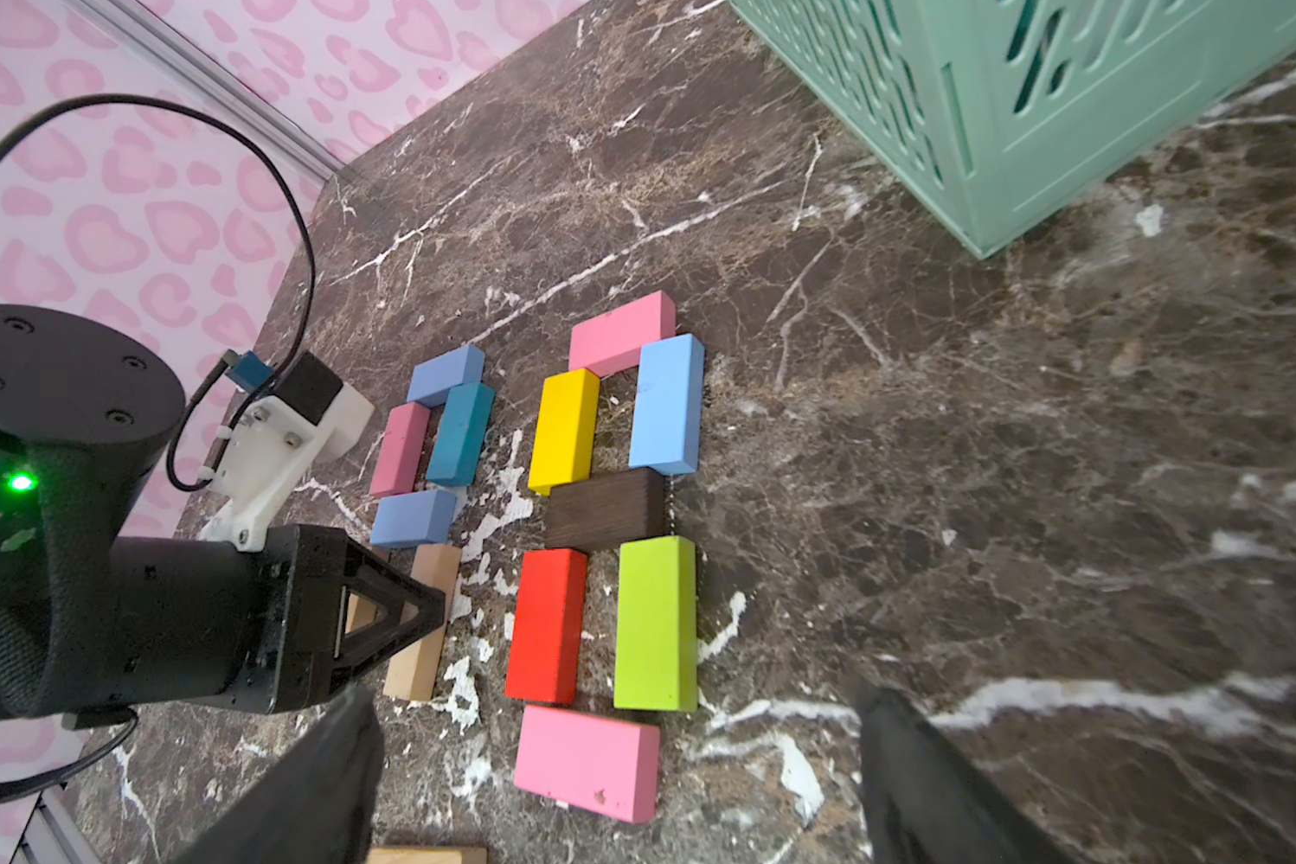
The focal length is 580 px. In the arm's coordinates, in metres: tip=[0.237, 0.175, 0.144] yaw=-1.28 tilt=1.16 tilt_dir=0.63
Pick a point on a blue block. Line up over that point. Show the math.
Blue block: pixel (447, 374)
Spot straight below the gripper: (868, 764)
Offset right in the image ≈ -0.224 m
Offset up in the image ≈ 0.215 m
Image right, in the arm's axes = (cos(yaw), sin(yaw)) = (cos(-1.28), sin(-1.28)) = (0.287, -0.958)
Image up, in the arm's axes = (-sin(yaw), cos(yaw)) = (0.958, 0.287)
Move = offset right × image right + offset up × image up = -0.224 × (0.287, -0.958) + 0.215 × (0.958, 0.287) = (0.142, 0.276) m
Goal = tip + move = (0.237, 0.175) + (0.142, 0.276) = (0.379, 0.451) m
Distance to move = √(0.142² + 0.276²) = 0.310 m
Already lined up (within 0.02 m)? 0.310 ≥ 0.02, so no
